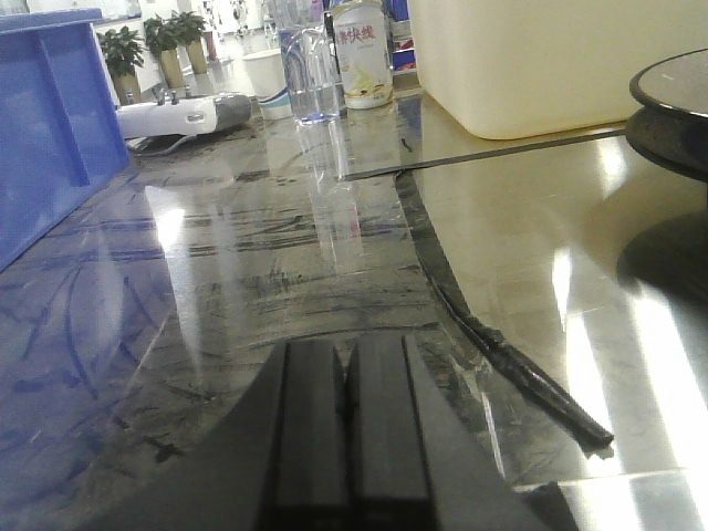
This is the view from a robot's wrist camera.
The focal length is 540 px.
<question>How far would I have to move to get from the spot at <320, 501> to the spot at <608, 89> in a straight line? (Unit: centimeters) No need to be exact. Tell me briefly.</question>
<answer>Close to 48 cm.</answer>
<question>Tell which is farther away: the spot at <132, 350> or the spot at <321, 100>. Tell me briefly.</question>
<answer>It's the spot at <321, 100>.</answer>
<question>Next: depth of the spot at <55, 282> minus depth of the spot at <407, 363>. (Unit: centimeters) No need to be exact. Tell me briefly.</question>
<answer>by 28 cm</answer>
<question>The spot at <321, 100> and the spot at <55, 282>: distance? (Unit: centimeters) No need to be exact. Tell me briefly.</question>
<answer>That's roughly 41 cm.</answer>
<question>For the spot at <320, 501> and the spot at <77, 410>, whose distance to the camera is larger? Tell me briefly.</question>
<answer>The spot at <77, 410> sits farther back.</answer>
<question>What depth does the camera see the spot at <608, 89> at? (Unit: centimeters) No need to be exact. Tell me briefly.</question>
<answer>It's roughly 47 cm from the lens.</answer>
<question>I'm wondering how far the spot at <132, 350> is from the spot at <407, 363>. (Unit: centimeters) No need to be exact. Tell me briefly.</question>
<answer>The distance is about 23 cm.</answer>
